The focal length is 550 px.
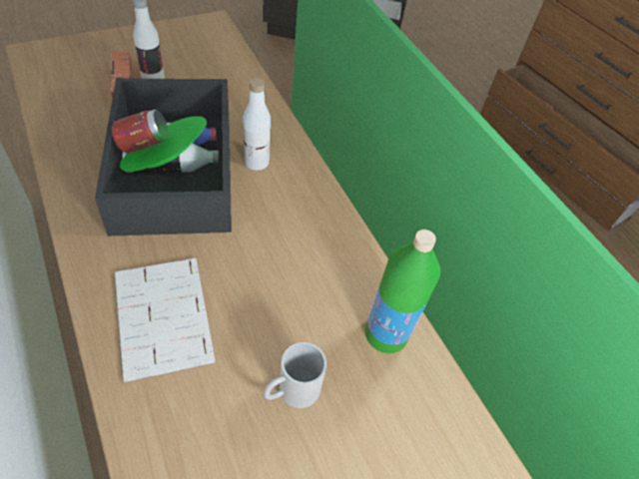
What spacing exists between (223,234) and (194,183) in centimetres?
16.4

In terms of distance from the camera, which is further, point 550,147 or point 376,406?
point 550,147

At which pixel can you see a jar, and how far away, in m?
[140, 131], 1.146 m

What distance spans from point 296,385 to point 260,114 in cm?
60.2

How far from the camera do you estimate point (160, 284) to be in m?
1.088

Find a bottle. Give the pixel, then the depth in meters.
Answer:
(256, 128), 1.214 meters

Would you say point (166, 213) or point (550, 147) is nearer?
point (166, 213)

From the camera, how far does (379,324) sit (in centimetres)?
99.1

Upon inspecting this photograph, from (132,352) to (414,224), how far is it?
34.40 inches

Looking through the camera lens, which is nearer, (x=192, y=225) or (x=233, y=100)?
(x=192, y=225)

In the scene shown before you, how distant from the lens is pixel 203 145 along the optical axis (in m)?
1.348

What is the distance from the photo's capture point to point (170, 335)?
40.30 inches

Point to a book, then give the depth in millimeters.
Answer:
(162, 319), 1042 millimeters

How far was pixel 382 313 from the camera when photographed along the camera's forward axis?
0.962 m

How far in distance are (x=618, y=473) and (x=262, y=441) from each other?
743 mm

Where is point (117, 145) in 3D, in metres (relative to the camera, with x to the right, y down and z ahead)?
(-0.431, -0.201, 1.165)

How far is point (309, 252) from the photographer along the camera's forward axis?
118.2 centimetres

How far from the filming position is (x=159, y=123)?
1167 mm

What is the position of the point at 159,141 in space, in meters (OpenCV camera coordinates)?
(-0.344, -0.211, 1.174)

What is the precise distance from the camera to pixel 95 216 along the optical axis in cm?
118.8

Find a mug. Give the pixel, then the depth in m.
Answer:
(301,369), 1.013 m
